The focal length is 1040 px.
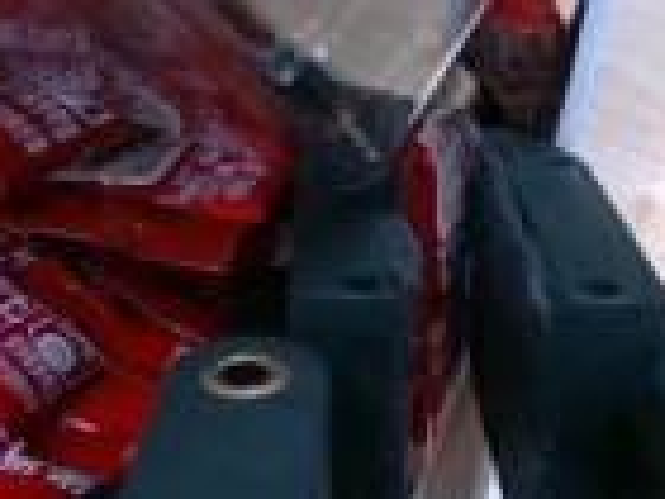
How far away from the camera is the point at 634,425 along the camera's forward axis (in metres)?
0.076

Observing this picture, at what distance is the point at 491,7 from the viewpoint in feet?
0.327

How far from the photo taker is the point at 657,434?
0.233 ft

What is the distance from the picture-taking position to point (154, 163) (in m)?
0.089

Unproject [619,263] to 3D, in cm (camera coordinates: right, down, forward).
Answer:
(2.2, 0.1, 7.9)

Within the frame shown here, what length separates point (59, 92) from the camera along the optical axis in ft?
0.282

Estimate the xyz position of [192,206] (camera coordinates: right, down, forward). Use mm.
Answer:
(-11, -3, 82)

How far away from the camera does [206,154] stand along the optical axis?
84 millimetres

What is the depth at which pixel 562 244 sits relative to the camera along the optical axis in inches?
3.20

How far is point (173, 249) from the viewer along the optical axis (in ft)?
0.263

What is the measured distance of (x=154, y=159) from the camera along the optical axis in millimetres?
89
